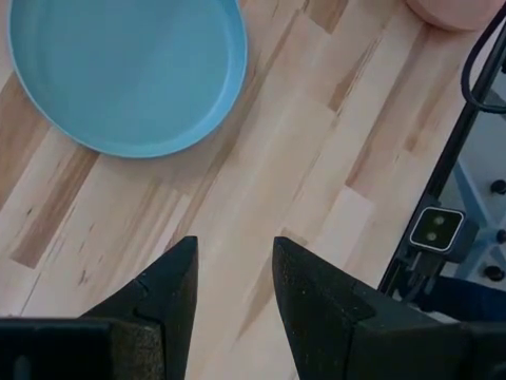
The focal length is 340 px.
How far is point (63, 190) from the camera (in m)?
0.281
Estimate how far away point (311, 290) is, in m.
0.076
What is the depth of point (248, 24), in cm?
31.6
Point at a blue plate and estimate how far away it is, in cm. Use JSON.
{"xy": [130, 64], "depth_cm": 28.8}
